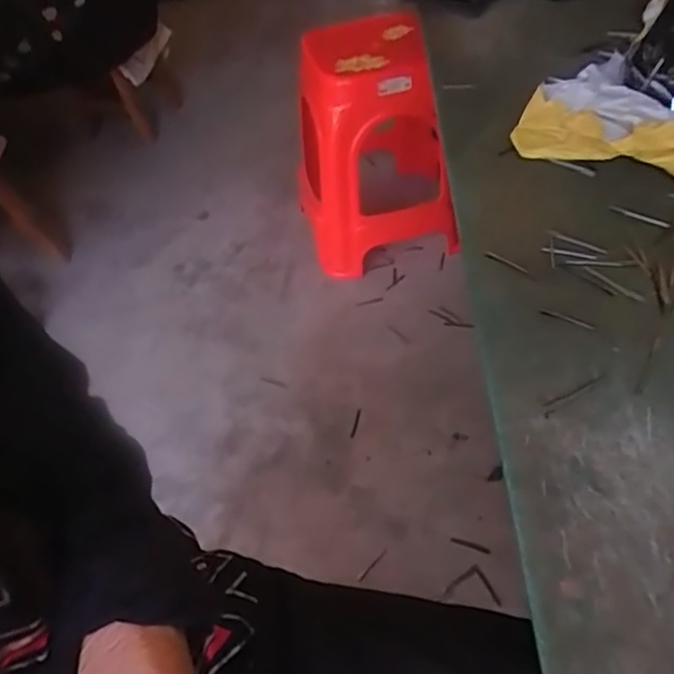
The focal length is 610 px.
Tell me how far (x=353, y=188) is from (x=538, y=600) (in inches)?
44.40

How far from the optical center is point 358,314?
1.454m

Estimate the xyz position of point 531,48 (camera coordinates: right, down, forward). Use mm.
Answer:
(300, -444, 944)

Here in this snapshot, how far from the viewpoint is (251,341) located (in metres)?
1.401

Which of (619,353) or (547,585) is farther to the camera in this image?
(619,353)

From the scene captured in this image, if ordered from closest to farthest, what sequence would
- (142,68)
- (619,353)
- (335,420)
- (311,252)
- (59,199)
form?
(619,353) → (335,420) → (311,252) → (59,199) → (142,68)

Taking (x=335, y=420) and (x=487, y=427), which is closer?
(x=487, y=427)

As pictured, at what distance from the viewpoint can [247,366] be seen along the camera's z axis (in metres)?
1.364

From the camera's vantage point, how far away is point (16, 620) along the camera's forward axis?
0.851 feet

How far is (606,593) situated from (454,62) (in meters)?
1.021

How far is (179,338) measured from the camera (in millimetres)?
1430

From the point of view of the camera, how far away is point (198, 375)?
134.8cm

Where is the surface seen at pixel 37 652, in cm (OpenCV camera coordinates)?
(-13.4, 14.1, 27.3)

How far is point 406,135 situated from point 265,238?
486 mm

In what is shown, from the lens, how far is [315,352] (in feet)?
4.486

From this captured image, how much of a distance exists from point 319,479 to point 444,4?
88.5 centimetres

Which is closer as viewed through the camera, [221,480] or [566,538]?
[566,538]

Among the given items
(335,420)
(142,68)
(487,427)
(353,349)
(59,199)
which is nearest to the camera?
(487,427)

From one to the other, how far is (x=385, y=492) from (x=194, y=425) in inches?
16.75

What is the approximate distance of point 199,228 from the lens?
176.2cm

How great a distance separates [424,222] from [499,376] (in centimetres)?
87.5

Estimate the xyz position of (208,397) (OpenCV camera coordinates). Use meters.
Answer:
(-0.277, 0.130, 1.314)

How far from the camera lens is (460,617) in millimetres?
504
